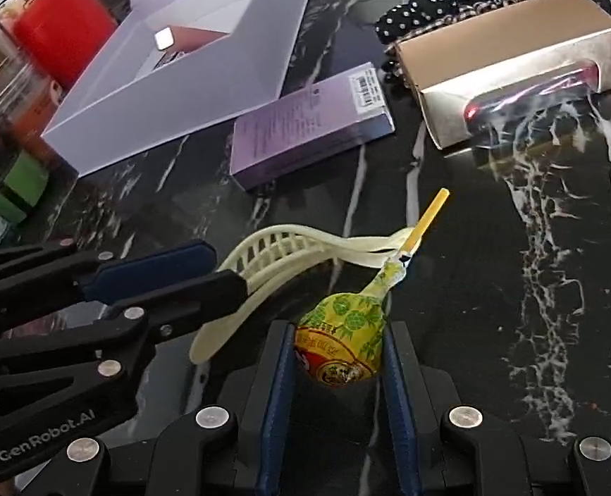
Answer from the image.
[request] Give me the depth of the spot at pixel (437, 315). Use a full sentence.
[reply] The spot at pixel (437, 315) sits 15.2 centimetres from the camera.
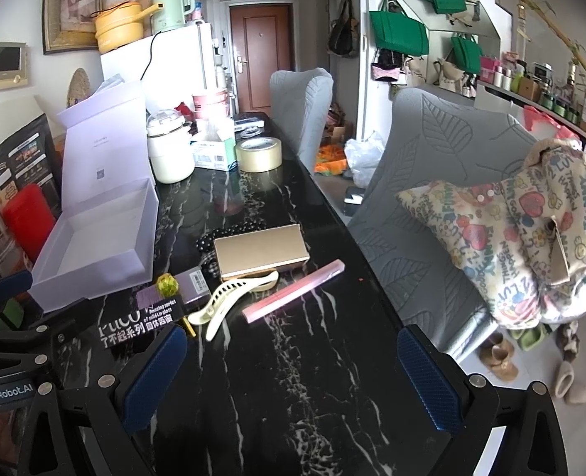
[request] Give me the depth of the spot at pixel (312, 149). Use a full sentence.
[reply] The spot at pixel (312, 149) sits 66.1 centimetres from the camera.
